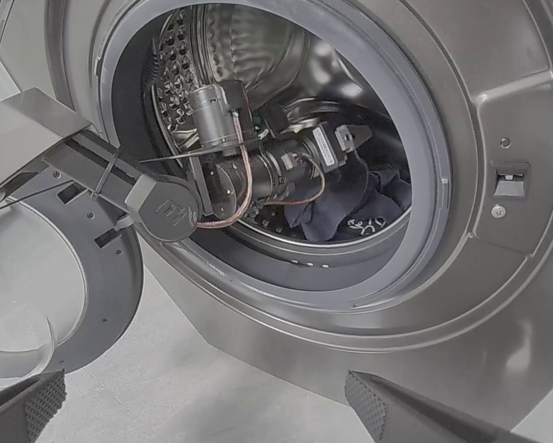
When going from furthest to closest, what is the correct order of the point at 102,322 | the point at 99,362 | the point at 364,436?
1. the point at 99,362
2. the point at 364,436
3. the point at 102,322

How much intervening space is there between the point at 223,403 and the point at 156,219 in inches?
19.38

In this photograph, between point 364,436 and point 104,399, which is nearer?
point 364,436

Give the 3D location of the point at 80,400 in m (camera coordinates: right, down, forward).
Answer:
(-0.494, 0.492, 0.614)

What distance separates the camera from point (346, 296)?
0.284m

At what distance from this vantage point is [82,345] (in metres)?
0.397

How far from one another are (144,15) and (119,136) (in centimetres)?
14.7

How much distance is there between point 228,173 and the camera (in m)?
0.263

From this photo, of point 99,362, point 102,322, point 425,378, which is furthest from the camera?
point 99,362

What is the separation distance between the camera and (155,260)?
449 millimetres

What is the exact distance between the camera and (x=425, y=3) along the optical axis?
0.115 metres

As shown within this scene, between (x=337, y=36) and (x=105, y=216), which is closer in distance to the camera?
(x=337, y=36)

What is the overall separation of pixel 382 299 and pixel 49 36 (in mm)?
395

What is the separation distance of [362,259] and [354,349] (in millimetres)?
109

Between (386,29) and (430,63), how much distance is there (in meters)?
0.026

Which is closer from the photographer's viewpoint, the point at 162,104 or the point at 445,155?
the point at 445,155

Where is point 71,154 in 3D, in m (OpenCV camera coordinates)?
(-0.158, -0.055, 0.197)

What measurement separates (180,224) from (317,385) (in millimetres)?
396

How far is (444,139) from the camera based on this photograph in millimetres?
152

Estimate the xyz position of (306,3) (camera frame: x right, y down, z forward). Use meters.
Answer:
(0.020, -0.106, 0.131)

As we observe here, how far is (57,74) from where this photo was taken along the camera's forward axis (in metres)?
0.244

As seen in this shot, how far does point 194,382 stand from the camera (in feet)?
1.997

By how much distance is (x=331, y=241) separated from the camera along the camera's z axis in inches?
14.35
